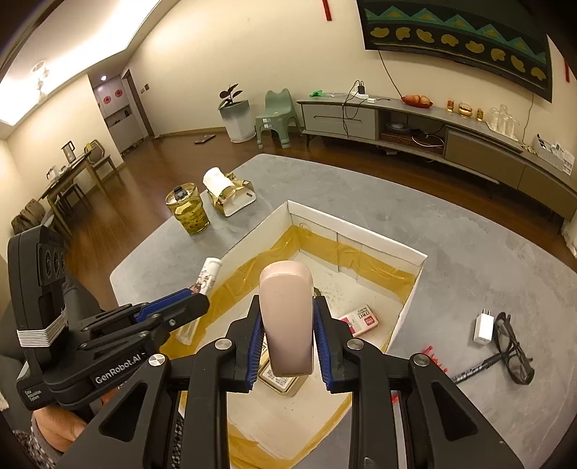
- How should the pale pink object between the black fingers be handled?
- Grip it firmly but gently by its sides and lower it slowly so it doesn't slip or get scratched.
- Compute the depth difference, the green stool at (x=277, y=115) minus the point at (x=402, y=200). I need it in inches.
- 48.6in.
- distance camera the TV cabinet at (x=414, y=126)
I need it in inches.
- 52.4in.
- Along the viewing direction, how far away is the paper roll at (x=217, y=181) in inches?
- 20.7in.
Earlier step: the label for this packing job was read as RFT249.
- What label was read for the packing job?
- RFT249
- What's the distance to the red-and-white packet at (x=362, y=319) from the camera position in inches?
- 11.7in.
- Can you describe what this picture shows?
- A black gripper holds a pale pink object above an open white box with yellow tape on a grey table, in a living room with a wall-mounted screen.
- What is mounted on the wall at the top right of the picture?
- A television
